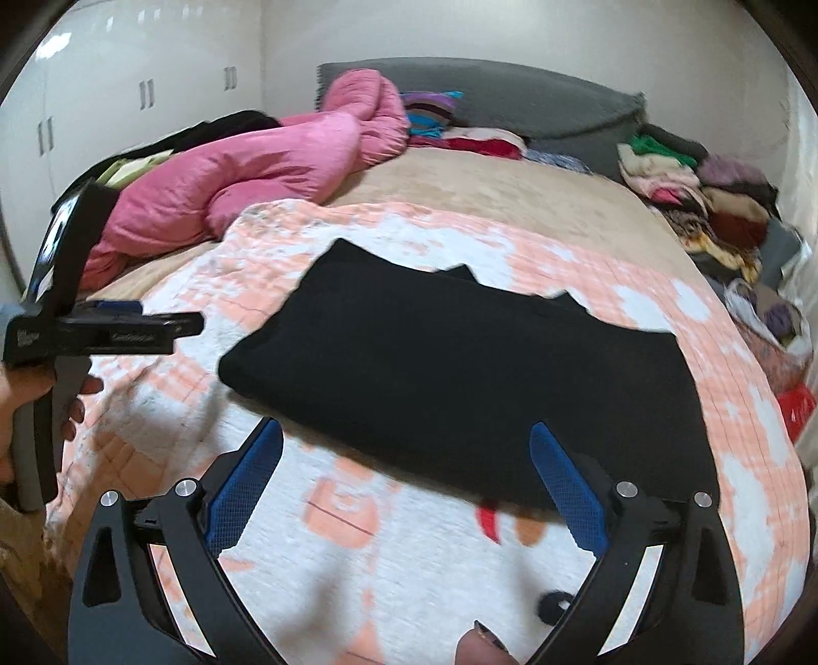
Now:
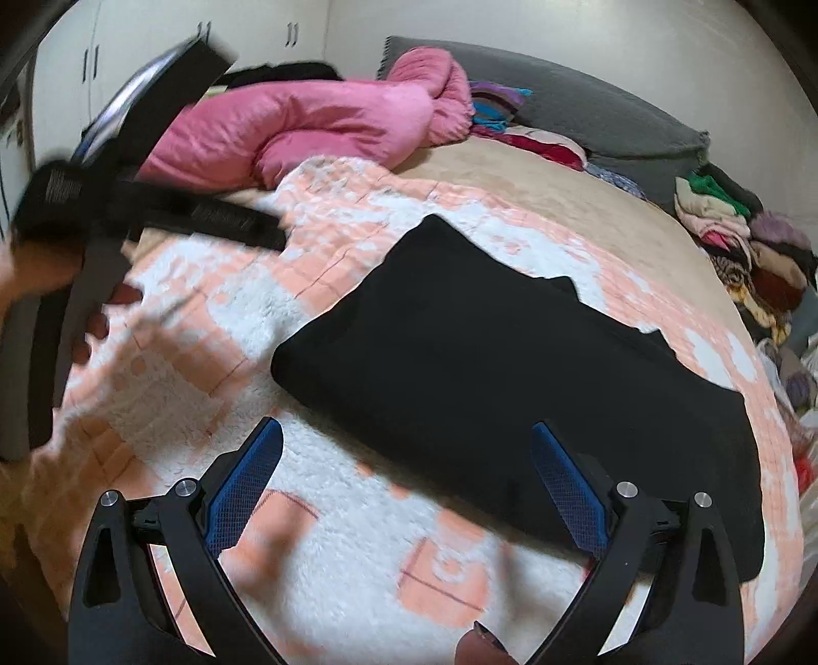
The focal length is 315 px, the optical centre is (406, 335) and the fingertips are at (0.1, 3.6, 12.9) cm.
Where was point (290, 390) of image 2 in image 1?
[236, 389]
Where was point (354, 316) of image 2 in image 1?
[274, 330]
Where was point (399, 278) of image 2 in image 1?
[309, 295]
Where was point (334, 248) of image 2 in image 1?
[267, 282]
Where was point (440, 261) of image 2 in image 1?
[347, 275]
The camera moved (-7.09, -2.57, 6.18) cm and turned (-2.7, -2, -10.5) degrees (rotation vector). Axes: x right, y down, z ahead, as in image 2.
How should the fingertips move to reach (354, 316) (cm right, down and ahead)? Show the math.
Same point in image 1: (274, 330)
Lens distortion: too large to triangulate
Depth by eye ≈ 20.6 cm
Right of the camera = (x - centre x) * depth / focal length = (354 - 406) * 20.6 / 315 = -3.4 cm
Down from the camera = (y - centre y) * depth / focal length = (316 - 335) * 20.6 / 315 = -1.2 cm
From the fingertips = (right, down, depth) - fingertips = (-3.4, -1.2, 20.6) - (0.1, 3.6, 12.9) = (-3.5, -4.8, 7.7) cm
Would the fingertips close on that exact spot? no
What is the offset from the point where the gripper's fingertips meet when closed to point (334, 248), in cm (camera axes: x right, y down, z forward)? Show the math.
Same point in image 1: (267, 282)
Lens distortion: too large to triangulate
Depth by eye ≈ 29.2 cm
Right of the camera ≈ -7.0 cm
Down from the camera ≈ -8.5 cm
From the fingertips = (right, down, depth) - fingertips = (-7.0, -8.5, 29.2) - (0.1, 3.6, 12.9) = (-7.1, -12.1, 16.3) cm
Would the fingertips close on that exact spot? no
